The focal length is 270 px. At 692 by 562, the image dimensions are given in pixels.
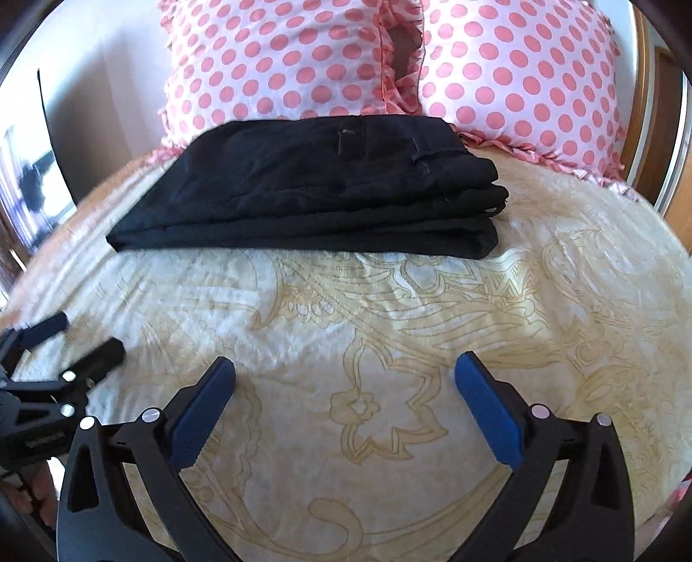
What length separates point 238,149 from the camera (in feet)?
0.767

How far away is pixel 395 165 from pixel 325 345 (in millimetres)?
142

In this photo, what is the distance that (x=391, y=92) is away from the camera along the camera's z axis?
1.055 feet

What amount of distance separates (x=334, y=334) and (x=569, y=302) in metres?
0.146

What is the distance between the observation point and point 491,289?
0.135m

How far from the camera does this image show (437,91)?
0.300 m

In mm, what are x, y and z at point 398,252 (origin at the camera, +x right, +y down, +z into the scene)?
(31, -18, 156)

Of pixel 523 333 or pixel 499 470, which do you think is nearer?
pixel 499 470

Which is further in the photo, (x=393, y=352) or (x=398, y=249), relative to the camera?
(x=398, y=249)

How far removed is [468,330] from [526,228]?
0.123 metres

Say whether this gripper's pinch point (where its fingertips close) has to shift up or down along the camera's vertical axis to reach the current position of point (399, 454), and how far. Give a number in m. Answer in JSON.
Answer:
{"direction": "down", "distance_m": 0.029}

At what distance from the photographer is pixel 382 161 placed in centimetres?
19.3

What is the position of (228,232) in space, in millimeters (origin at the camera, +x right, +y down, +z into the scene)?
(-74, -31, 156)

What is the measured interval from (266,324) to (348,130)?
20.9 cm

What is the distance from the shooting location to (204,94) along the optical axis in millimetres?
316

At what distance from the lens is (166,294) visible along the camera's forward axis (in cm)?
14.4

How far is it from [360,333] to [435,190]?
0.311 ft

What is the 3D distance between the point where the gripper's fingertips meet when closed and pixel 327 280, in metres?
0.042

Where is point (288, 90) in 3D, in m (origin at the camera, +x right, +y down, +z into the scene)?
(-0.084, -0.280, 0.311)

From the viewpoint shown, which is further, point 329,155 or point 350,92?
point 350,92

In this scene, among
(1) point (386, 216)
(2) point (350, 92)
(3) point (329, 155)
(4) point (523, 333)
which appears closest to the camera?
(4) point (523, 333)

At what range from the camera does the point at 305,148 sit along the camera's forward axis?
20.9 cm

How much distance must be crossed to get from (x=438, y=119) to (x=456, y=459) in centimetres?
31.4

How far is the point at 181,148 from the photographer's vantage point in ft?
1.301

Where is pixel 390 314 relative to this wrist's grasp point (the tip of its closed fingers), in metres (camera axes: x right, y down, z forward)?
(0.021, -0.021, -0.001)

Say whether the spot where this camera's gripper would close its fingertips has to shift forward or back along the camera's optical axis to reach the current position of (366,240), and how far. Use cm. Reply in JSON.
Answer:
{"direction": "forward", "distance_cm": 2.5}

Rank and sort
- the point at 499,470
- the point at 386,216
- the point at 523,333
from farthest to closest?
1. the point at 386,216
2. the point at 523,333
3. the point at 499,470
